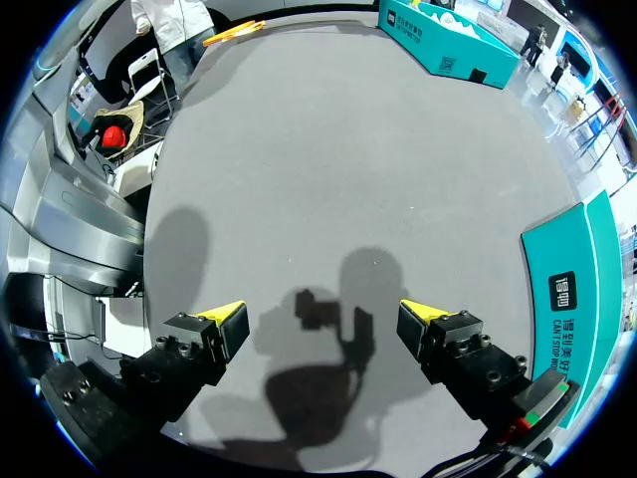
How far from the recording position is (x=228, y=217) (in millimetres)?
266

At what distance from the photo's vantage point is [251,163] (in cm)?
29.0

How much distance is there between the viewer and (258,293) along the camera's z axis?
23.4 cm

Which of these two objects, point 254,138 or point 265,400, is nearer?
point 265,400

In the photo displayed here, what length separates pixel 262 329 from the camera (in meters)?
0.221

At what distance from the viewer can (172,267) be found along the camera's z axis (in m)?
0.249

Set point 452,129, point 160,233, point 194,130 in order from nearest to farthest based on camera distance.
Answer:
1. point 160,233
2. point 452,129
3. point 194,130

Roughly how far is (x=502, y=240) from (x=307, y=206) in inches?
11.59

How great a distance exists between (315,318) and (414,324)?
16.0 centimetres

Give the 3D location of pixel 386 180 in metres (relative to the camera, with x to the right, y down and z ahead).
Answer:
(0.085, -0.065, 0.269)

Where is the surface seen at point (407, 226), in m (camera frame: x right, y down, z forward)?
(0.105, -0.003, 0.249)

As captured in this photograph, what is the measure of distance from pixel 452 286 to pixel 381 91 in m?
0.353

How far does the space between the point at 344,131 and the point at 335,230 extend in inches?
6.20

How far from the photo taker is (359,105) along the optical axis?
316 mm

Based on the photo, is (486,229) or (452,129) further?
(452,129)

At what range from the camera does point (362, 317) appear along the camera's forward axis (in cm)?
22.0

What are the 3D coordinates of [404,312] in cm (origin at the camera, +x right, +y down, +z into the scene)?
(4.2, 4.2, 9.6)

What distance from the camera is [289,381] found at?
0.199m

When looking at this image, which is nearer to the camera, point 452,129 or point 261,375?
point 261,375

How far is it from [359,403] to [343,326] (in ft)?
0.352

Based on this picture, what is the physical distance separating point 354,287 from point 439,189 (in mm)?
178

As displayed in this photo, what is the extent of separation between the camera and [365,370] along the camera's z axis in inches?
7.86

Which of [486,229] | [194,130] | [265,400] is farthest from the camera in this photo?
[194,130]
